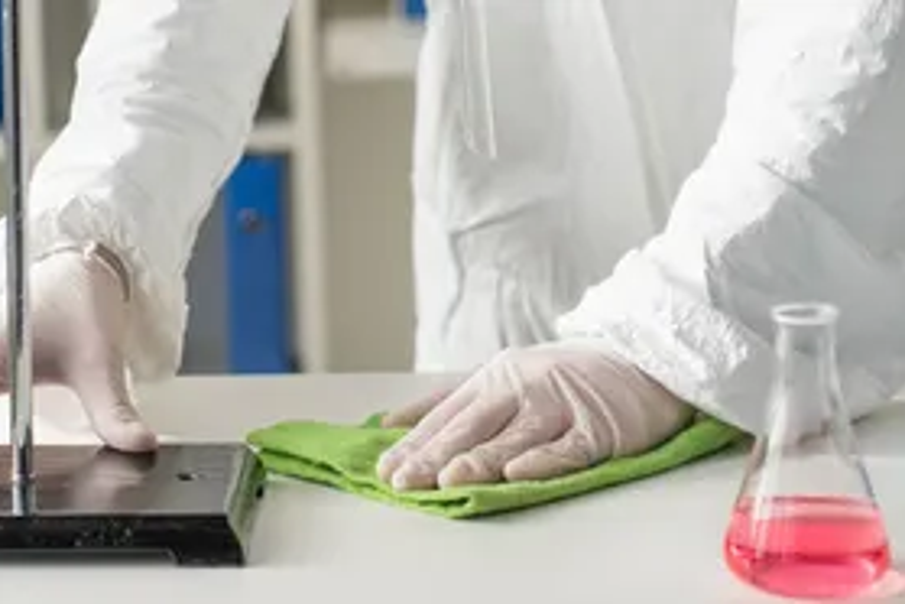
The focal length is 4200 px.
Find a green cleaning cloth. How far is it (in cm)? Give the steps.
Location: (462, 501)
Edge pixels: (261, 456), (728, 443)
Size in the image = sqrt((728 - 261)^2 + (456 - 443)^2) = 467 px
Real size ≈ 19.8 cm
Depth = focal length * real size / size in the image = 4200 * 19.8 / 467 = 178.1 cm
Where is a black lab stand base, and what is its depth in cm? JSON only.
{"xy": [1, 530], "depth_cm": 164.9}
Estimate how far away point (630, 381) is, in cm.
179.3
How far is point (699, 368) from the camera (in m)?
1.780
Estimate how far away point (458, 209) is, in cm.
219.7
